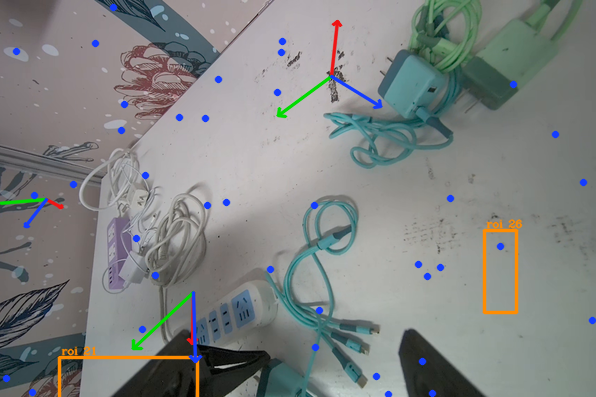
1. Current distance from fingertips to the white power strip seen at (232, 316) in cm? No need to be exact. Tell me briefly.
I estimate 23 centimeters.
